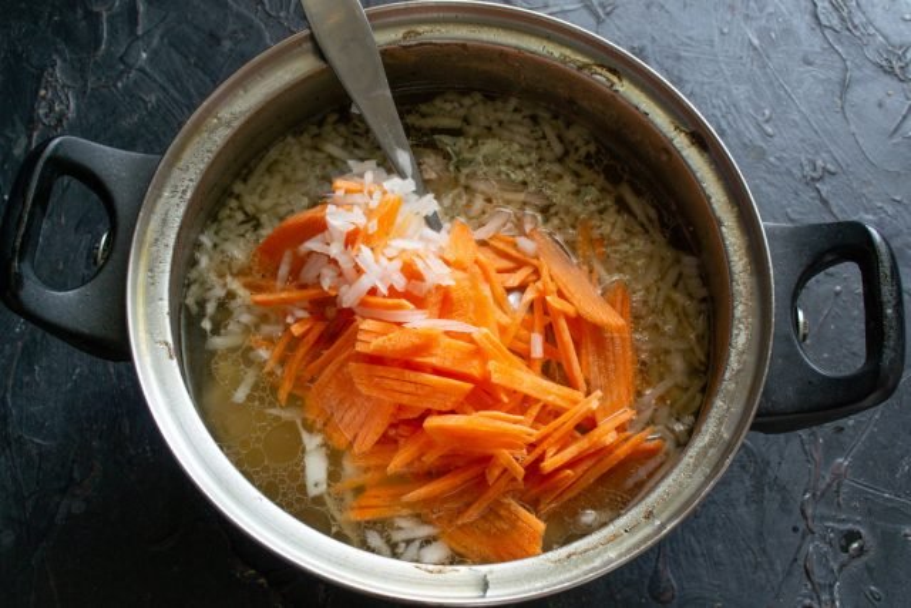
physical length of the black pot handle seen at column 880, row 322	62 millimetres
distance from camera to the black pot handle seen at column 880, row 322	416 millimetres
